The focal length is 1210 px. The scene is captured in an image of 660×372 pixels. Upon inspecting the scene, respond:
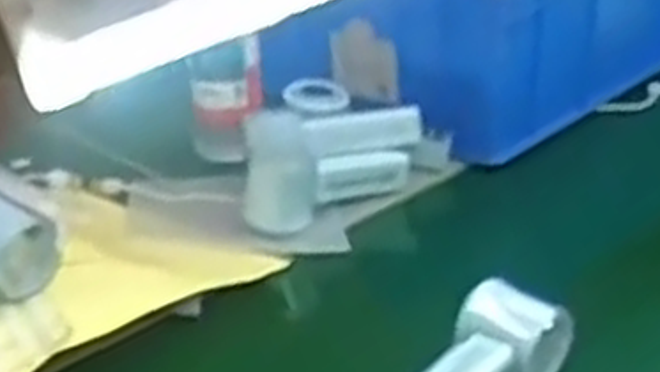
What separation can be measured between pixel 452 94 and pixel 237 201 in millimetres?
239

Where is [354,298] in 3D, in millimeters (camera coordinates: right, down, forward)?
(22, 99, 1067)

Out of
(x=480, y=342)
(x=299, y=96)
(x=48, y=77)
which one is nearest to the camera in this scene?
(x=48, y=77)

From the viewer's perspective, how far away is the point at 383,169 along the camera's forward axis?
106.1 centimetres

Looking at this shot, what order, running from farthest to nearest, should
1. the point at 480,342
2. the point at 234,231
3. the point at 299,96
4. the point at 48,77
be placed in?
the point at 299,96 > the point at 234,231 > the point at 480,342 > the point at 48,77

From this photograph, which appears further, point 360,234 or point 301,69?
point 301,69

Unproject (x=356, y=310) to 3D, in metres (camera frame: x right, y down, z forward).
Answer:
(0.023, 0.110, 1.065)

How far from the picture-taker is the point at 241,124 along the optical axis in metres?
1.074

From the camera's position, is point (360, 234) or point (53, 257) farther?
point (360, 234)

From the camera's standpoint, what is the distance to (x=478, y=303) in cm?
82.7

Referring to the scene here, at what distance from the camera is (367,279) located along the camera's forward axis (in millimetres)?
1065

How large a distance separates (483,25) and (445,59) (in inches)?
2.37

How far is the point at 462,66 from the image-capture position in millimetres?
1109

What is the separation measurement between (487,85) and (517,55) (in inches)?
1.57

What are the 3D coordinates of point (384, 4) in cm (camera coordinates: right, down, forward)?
(5.1, -16.9, 113.6)

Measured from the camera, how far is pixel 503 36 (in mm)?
1069

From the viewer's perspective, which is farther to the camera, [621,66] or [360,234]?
[621,66]

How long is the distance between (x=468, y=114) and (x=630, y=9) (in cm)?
22.5

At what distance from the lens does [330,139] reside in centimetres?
105.7

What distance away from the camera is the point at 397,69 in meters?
1.159

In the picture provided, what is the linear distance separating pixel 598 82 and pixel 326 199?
1.078 ft

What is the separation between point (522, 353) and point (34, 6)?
51.5cm

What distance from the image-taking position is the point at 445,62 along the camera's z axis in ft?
3.679
